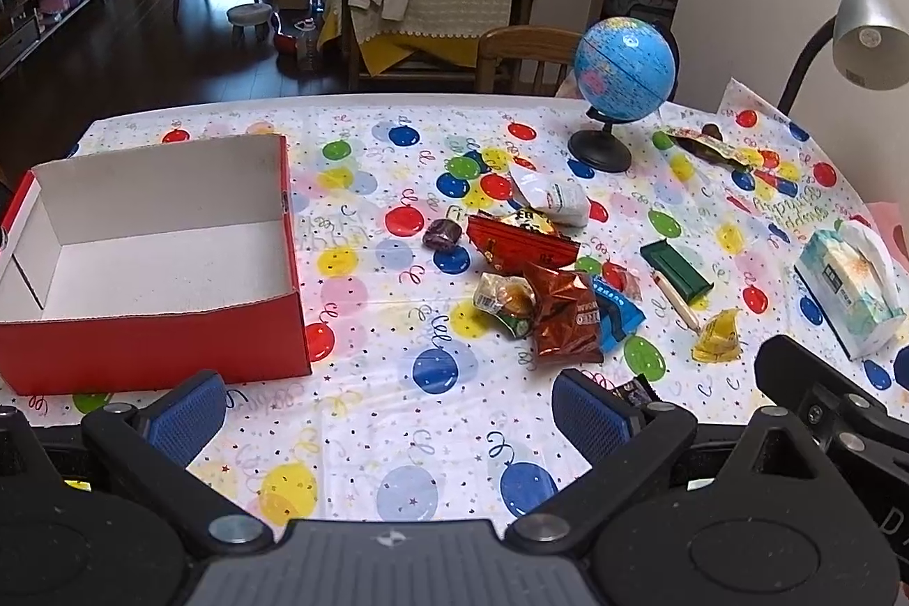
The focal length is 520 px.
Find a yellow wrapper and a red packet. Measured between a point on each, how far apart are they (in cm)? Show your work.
Yellow wrapper: pixel (717, 336), depth ≈ 43.9 cm
Red packet: pixel (510, 243), depth ≈ 47.9 cm
Offset in the image plane ≈ 23.0 cm
Depth offset = 47.9 - 43.9 = 4.0 cm
Straight-line distance = sqrt(offset in the image plane^2 + depth offset^2) = sqrt(23.0^2 + 4.0^2) = 23.3 cm
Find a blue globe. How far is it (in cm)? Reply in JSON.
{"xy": [624, 63], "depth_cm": 56.4}
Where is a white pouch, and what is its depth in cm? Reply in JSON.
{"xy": [552, 198], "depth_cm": 51.3}
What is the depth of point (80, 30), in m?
3.091
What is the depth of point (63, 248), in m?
0.514
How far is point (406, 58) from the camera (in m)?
2.234
